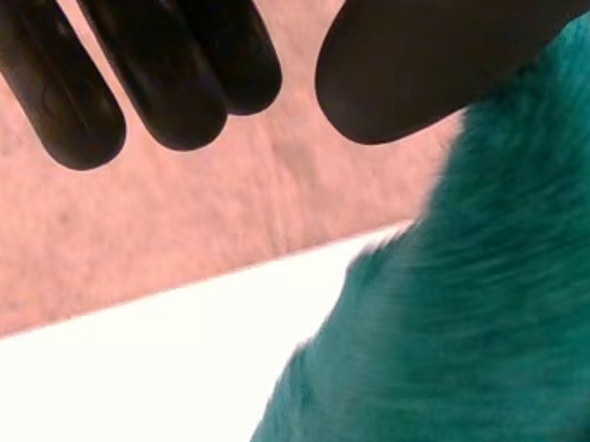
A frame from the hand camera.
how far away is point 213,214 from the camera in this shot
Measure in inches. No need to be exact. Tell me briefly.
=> The camera is 27 inches from point 213,214.
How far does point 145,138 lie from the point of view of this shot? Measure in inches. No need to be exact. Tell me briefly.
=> Depth: 26 inches.
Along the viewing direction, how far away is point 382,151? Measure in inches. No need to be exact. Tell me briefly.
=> About 29 inches.
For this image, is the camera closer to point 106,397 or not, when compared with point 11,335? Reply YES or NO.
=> YES
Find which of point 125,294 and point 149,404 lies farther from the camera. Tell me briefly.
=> Point 125,294 is further.
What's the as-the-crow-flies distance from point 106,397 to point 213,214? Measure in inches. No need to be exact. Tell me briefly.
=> Best guess: 10 inches.
